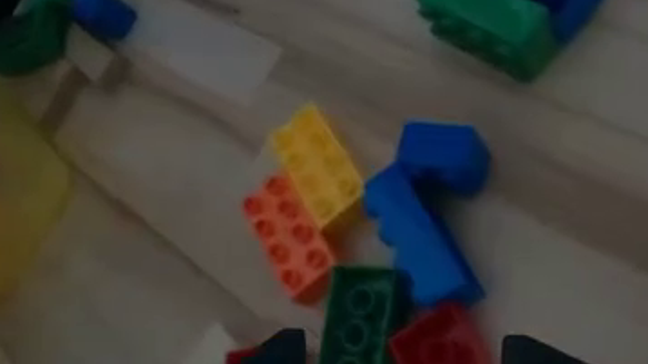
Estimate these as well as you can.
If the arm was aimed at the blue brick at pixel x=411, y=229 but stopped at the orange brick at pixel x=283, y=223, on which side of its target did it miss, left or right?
left
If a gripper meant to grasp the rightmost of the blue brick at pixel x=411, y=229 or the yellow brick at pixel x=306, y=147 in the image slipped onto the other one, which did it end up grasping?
the yellow brick
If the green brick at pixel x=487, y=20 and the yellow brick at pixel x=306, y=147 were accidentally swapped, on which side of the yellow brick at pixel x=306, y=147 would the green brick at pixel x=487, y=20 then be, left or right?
left
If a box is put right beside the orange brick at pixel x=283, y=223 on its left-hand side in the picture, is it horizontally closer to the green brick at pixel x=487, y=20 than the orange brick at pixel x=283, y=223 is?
no
